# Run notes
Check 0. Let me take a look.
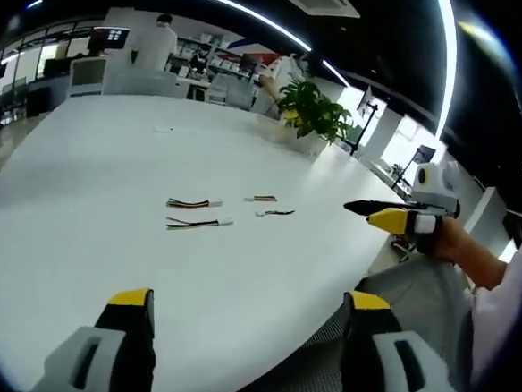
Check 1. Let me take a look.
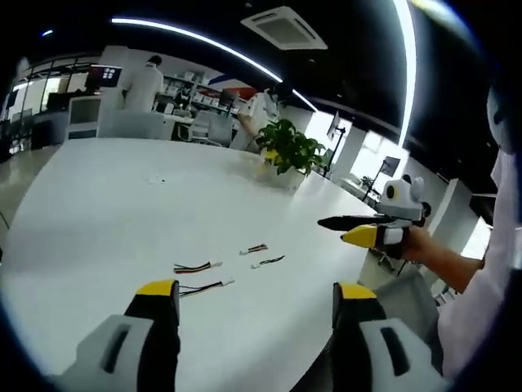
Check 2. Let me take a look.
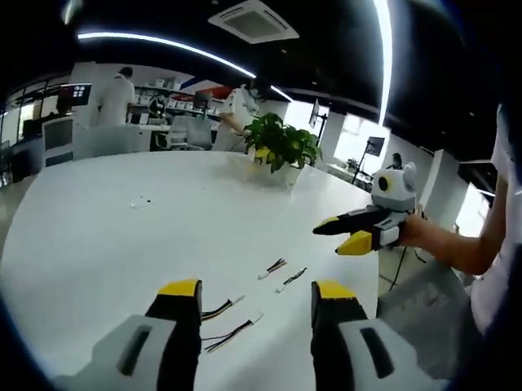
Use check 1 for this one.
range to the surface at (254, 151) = 151.2 cm
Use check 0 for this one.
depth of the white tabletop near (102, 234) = 16.9 cm
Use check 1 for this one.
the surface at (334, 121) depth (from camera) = 190.1 cm
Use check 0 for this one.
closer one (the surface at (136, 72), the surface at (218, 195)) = the surface at (218, 195)
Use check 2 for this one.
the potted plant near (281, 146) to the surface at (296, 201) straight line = 24.3 cm
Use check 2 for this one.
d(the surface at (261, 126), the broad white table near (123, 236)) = 69.3 cm
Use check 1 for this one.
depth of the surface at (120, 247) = 21.8 cm
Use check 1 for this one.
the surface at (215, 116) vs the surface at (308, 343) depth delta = 236.5 cm
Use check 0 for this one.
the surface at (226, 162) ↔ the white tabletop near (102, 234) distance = 33.5 cm
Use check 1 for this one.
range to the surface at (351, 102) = 391.9 cm
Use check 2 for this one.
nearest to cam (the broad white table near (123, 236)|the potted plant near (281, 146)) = the broad white table
